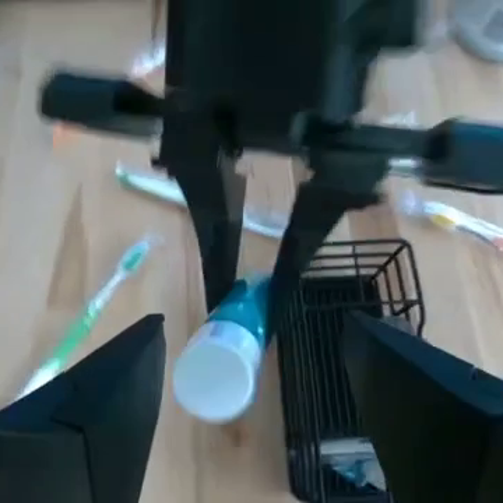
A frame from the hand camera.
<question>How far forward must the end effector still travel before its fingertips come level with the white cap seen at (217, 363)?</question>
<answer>Something like 0.5 cm.</answer>
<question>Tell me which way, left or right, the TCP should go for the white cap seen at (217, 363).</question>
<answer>Left, no doubt.</answer>
